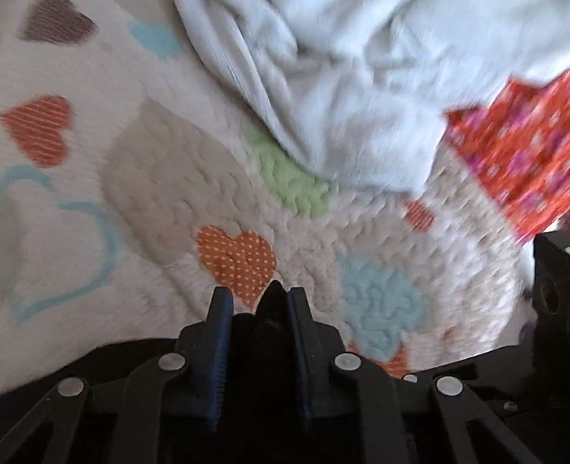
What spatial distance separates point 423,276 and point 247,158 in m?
0.197

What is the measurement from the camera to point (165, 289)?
0.638ft

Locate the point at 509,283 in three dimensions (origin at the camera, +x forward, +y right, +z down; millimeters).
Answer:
(376, 304, 74)

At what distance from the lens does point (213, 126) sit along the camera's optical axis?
25.7 cm

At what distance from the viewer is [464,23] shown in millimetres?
261

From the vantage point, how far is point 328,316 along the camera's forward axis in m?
0.243

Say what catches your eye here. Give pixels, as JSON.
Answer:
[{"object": "black pants", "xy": [275, 306]}]

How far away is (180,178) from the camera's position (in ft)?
0.742

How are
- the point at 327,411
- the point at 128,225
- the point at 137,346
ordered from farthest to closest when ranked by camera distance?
the point at 128,225 > the point at 137,346 > the point at 327,411

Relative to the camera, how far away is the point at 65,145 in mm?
186

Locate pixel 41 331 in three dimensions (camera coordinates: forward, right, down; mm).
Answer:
(142, -131, 58)

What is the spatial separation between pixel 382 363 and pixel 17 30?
0.413m

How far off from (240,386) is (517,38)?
392mm

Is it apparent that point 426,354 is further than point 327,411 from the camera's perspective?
Yes

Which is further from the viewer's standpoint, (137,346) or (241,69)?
(241,69)

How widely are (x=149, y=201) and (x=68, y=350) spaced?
0.362ft

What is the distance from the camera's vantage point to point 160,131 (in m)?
0.230

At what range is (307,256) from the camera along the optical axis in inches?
10.06
